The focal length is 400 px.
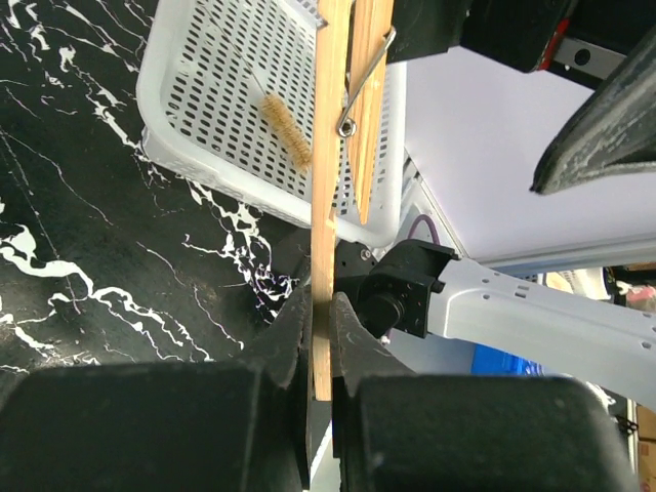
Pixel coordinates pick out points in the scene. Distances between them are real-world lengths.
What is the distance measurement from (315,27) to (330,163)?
499 millimetres

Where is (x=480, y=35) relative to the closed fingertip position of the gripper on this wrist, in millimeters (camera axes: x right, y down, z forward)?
(68, -113, 23)

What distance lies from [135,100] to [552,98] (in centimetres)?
48.3

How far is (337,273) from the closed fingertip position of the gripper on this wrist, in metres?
0.32

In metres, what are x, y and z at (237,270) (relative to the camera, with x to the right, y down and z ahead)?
(-0.089, 0.020, 0.388)

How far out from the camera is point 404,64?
0.47m

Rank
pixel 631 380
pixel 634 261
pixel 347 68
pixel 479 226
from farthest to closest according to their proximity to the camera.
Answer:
pixel 479 226, pixel 634 261, pixel 347 68, pixel 631 380

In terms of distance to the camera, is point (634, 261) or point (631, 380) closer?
point (631, 380)

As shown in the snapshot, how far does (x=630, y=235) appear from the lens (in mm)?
588

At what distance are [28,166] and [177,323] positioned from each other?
159 mm

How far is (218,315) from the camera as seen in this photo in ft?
1.20

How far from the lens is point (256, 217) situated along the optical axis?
0.42 meters

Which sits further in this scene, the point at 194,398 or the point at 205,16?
the point at 205,16

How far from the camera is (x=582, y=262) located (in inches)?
24.82

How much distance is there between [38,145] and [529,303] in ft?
1.27

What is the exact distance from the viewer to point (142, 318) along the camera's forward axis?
1.044ft

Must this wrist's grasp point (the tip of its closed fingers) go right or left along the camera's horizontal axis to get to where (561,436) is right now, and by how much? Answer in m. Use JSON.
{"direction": "right", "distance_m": 0.020}

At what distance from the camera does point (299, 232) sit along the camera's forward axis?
0.46 metres

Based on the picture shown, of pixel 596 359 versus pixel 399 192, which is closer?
pixel 596 359

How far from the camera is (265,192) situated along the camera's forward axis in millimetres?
293

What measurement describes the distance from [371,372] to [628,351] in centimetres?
28.4

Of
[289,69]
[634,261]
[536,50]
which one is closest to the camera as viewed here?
[536,50]

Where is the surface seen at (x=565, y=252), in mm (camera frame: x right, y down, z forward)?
(385, 5, 647)

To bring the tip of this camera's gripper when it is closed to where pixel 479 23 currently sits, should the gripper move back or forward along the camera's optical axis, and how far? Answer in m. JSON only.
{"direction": "forward", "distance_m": 0.022}

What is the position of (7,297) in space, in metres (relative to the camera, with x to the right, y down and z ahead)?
(-0.211, 0.031, 0.259)

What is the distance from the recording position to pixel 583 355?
0.29 metres

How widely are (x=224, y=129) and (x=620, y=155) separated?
35.5 cm
